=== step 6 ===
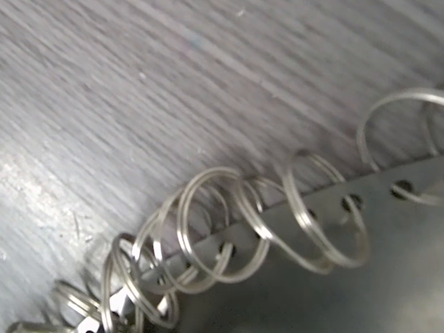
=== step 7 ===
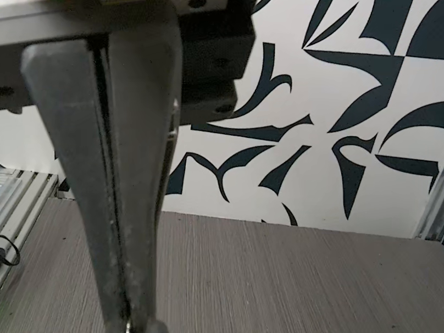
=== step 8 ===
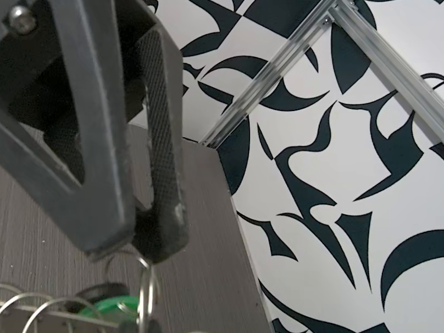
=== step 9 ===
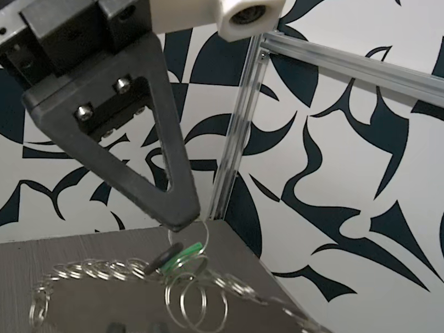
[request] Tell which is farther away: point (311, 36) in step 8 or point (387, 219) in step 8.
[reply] point (311, 36) in step 8
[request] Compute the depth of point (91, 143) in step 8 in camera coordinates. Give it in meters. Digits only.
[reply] 0.099
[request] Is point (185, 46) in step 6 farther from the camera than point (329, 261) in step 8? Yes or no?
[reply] no
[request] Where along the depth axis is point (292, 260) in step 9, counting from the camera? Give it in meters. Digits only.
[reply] 0.789
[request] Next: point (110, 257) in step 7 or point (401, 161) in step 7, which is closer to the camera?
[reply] point (110, 257) in step 7
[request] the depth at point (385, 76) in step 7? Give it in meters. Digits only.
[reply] 0.684
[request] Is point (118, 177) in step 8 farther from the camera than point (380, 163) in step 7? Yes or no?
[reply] no
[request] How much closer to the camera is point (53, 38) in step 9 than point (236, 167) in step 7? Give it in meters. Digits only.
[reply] 0.610
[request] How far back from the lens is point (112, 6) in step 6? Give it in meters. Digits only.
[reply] 0.088
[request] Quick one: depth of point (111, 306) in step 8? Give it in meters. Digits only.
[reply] 0.118
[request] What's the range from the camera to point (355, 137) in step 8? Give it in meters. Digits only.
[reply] 0.718
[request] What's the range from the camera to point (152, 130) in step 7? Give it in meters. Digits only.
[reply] 0.100
